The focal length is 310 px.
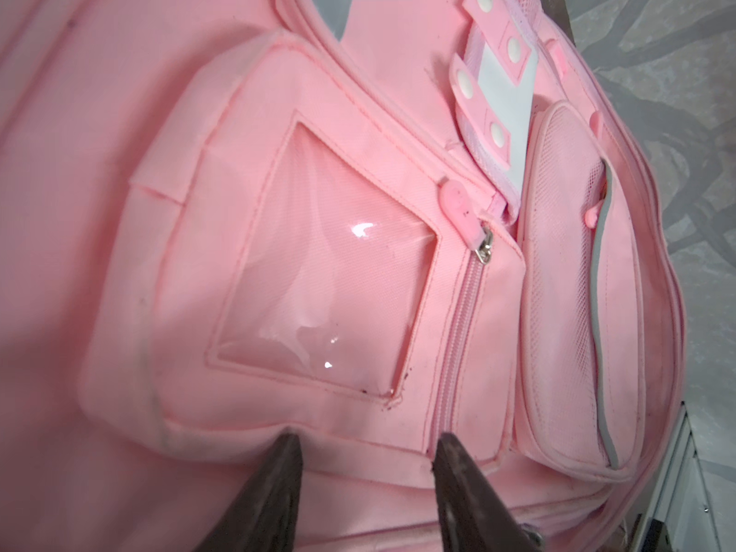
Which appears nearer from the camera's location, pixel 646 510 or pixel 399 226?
pixel 399 226

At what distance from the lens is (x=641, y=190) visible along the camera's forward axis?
249 millimetres

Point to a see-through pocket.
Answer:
(323, 267)

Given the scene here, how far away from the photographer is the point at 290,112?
0.310ft

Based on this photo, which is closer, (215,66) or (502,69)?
(215,66)

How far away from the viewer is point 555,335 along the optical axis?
17.4 cm

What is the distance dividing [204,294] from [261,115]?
0.162 feet

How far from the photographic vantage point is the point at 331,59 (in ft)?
0.342

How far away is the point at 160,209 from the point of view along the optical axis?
0.231ft

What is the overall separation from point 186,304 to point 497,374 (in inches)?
5.23

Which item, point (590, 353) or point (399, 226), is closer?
point (399, 226)

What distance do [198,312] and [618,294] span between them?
254 mm

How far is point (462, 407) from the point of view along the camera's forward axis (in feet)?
0.441

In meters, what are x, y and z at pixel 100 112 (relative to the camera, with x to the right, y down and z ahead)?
(-0.063, -0.036, 0.072)

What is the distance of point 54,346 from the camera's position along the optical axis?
0.219ft

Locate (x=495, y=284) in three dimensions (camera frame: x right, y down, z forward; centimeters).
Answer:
(6.1, 0.4, 14.8)

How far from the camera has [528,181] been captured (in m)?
0.176

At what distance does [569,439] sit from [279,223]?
0.184m
